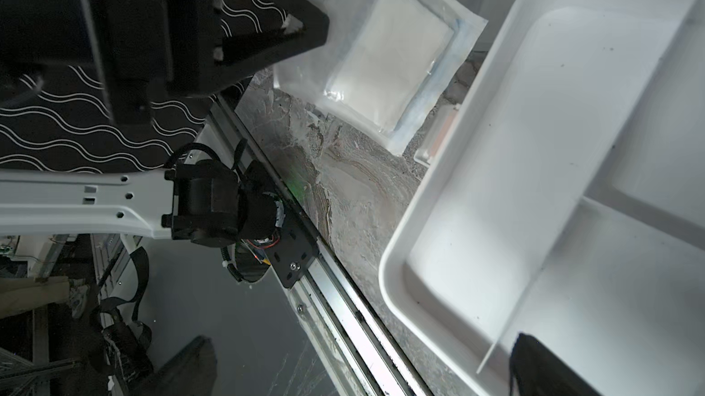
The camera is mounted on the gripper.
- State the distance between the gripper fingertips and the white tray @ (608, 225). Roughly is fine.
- About 6 in from the white tray @ (608, 225).
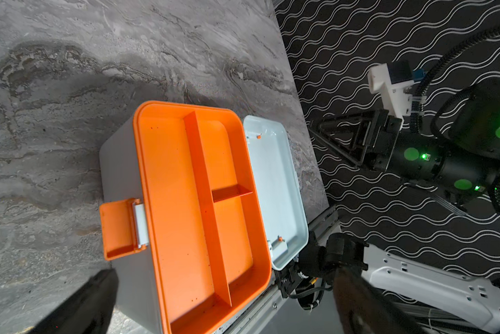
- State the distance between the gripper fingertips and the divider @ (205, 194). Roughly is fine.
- About 7 in from the divider @ (205, 194).
